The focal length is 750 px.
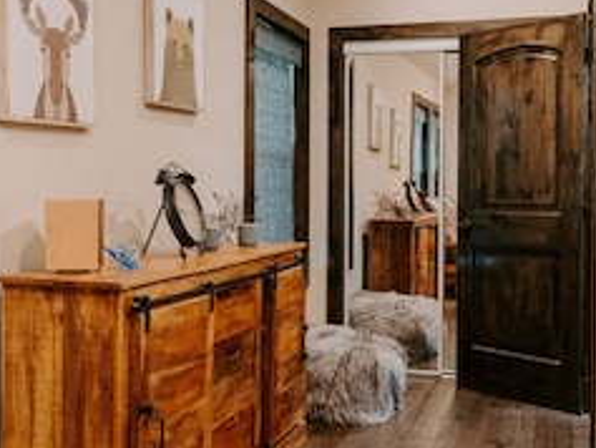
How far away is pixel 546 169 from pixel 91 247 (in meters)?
2.36

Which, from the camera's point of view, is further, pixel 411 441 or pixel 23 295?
pixel 411 441

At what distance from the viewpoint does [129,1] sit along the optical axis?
2.77 metres

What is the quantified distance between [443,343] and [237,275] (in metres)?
2.47

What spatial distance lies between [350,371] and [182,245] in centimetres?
124

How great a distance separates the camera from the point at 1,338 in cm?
214

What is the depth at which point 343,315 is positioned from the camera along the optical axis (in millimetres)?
4657

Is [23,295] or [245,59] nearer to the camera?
[23,295]

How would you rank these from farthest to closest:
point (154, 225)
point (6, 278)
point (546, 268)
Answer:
point (546, 268), point (154, 225), point (6, 278)

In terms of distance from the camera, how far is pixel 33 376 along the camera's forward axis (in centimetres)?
205

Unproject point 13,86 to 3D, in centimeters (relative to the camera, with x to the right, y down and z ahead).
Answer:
(-79, -39, 218)

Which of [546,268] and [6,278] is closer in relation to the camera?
[6,278]

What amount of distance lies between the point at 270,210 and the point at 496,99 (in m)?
1.37

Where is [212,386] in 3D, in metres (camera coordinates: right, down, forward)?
(-0.26, 0.52, 2.46)

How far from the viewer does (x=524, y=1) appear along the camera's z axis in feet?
13.1

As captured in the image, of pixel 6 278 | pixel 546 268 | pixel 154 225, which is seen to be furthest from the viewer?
pixel 546 268

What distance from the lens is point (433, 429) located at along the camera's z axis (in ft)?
11.1

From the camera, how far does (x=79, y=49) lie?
246cm

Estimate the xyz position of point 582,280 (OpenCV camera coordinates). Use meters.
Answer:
(1.40, 0.28, 3.52)

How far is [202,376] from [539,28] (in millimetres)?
2444

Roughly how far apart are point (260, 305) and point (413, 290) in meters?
2.54

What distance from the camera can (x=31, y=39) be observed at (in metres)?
2.24

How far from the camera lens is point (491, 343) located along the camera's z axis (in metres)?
3.89
